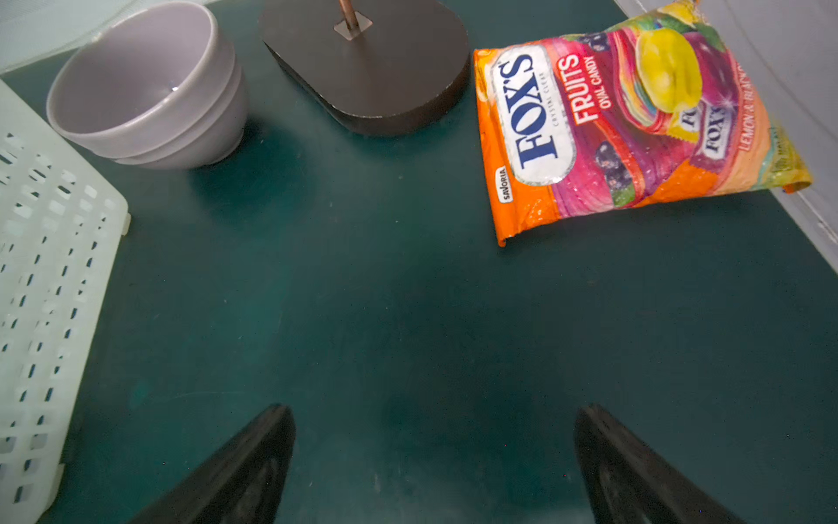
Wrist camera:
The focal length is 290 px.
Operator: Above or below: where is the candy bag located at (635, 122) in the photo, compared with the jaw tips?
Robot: above
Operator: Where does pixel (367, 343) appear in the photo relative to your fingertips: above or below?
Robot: above
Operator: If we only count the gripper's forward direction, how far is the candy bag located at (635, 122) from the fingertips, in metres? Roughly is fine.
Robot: 0.12
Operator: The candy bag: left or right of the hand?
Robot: right
